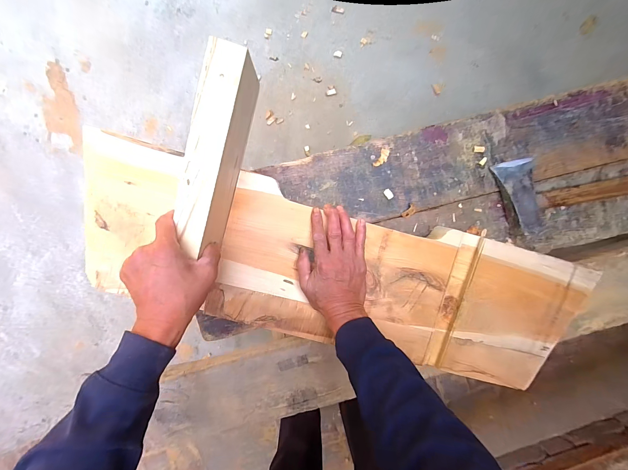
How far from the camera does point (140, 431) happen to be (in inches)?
11.22

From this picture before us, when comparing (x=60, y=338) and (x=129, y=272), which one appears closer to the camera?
(x=129, y=272)

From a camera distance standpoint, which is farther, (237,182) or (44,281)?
(44,281)

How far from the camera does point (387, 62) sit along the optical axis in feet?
3.39

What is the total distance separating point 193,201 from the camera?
33.9 centimetres

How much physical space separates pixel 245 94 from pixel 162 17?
0.96 meters

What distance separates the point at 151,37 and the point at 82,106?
350mm

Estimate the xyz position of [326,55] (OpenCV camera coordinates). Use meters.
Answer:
(0.046, -0.669, 1.011)

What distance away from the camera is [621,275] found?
1.985 feet

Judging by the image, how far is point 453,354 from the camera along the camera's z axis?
495 millimetres

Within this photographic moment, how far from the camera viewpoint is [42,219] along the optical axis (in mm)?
1016

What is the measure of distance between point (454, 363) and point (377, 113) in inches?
35.15

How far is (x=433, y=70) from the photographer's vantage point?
1.03 m

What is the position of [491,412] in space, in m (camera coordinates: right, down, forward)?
(0.790, 0.792, 1.209)

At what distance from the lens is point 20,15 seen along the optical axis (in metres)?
0.98

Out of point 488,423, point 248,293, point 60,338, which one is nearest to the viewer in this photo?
point 248,293

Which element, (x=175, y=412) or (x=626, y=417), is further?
(x=626, y=417)

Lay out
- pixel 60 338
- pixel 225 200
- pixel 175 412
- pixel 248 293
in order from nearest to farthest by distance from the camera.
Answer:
pixel 225 200 → pixel 248 293 → pixel 175 412 → pixel 60 338

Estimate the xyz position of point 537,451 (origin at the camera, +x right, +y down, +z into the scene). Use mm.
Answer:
(1026, 992, 1241)

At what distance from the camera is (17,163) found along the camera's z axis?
969 millimetres

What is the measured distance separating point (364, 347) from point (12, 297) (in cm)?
140.2

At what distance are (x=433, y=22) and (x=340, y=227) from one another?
41.01 inches

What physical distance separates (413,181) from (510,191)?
178 millimetres
